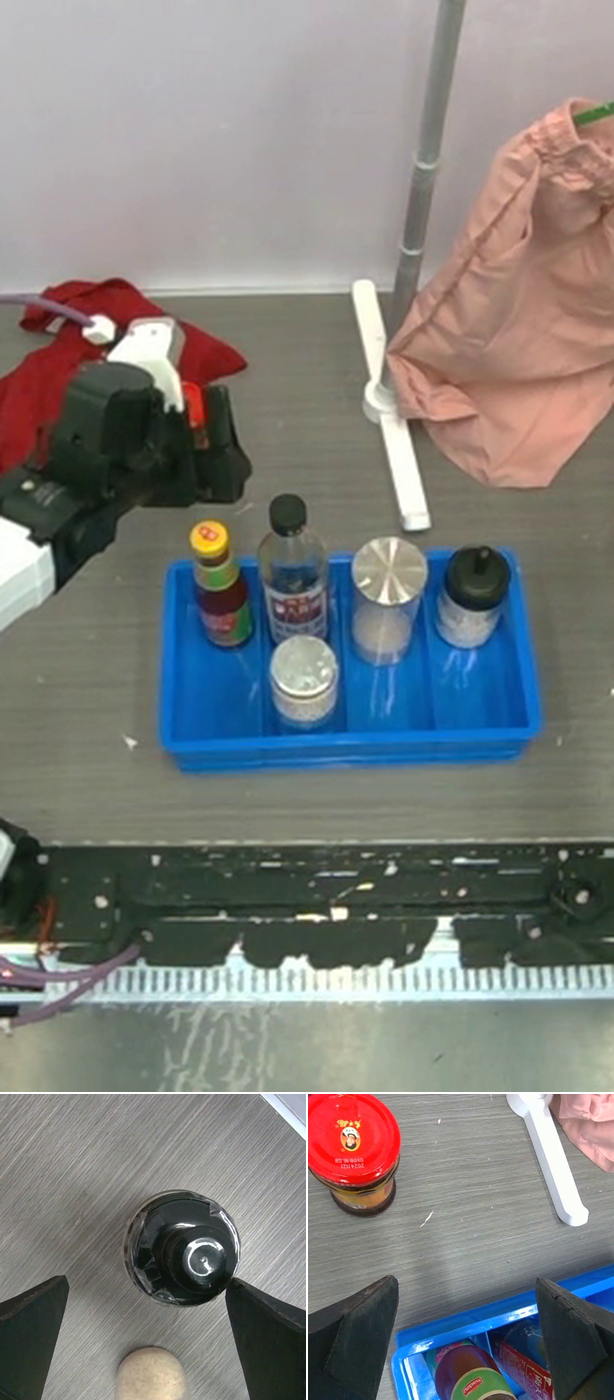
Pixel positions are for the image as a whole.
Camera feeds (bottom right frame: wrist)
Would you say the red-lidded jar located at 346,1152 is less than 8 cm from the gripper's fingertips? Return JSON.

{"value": false}

